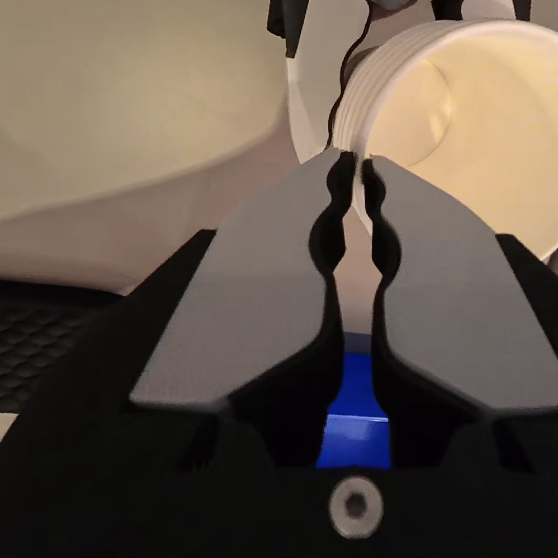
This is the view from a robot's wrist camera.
1. What's the distance from my viewpoint to pixel (384, 261), in centimetres?
9.7 cm
2. What's the distance from my viewpoint to pixel (179, 284), in centimetres?
8.7 cm
3. What's the distance from my viewpoint to pixel (75, 227), in centimetres?
41.5 cm
4. What's the distance from my viewpoint to pixel (501, 168), in centimetres?
16.4 cm
5. What's the distance from my viewpoint to pixel (79, 291), in centimetres?
44.0 cm
6. What's the distance from my viewpoint to pixel (493, 366), in centimetres?
6.7 cm
